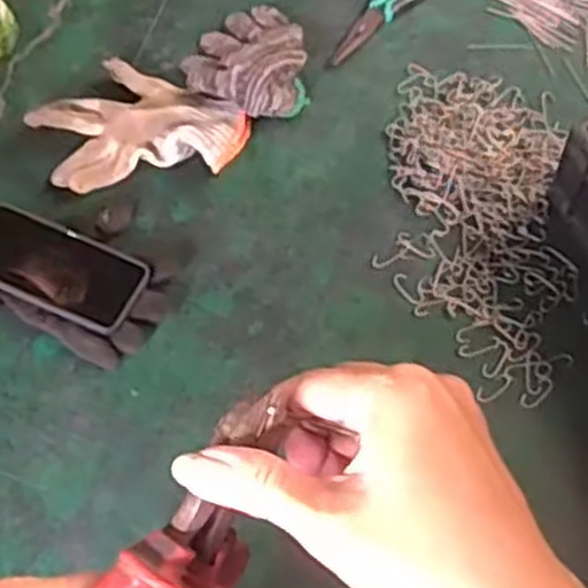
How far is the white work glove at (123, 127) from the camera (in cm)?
94.1
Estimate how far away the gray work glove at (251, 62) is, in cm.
97.9
